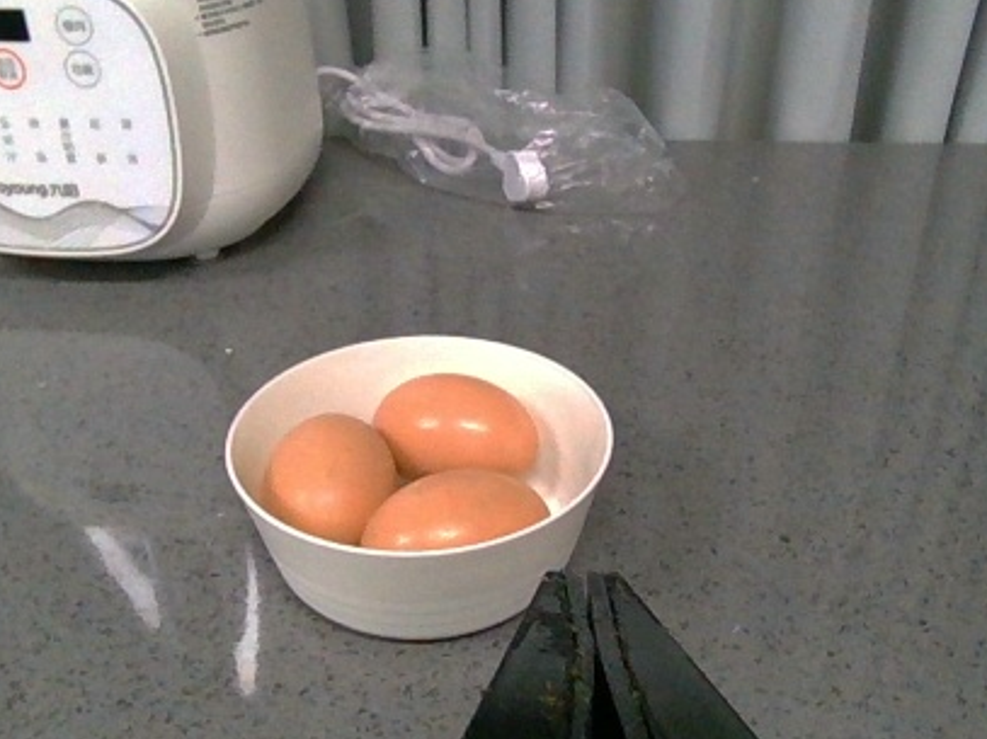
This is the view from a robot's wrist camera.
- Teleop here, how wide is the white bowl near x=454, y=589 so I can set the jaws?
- 11.1 cm
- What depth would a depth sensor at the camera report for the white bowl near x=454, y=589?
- 26.7 cm
